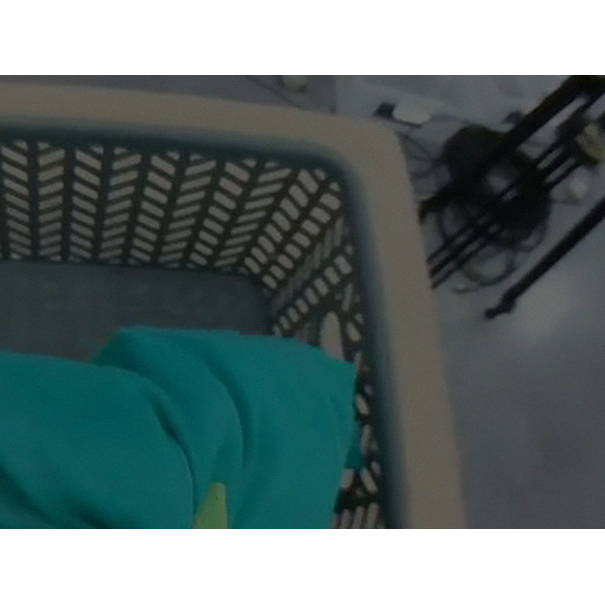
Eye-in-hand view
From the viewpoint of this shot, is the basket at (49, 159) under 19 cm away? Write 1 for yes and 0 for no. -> 0
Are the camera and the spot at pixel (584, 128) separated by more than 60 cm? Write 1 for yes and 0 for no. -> 1
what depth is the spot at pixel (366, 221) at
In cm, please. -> 30 cm.
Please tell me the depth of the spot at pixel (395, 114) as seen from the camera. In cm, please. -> 168 cm.
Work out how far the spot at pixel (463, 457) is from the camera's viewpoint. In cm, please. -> 147 cm.
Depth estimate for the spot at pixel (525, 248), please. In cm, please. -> 179 cm.
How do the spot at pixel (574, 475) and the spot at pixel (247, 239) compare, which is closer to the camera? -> The spot at pixel (247, 239).
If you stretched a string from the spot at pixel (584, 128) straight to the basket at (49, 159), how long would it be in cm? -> 93 cm.
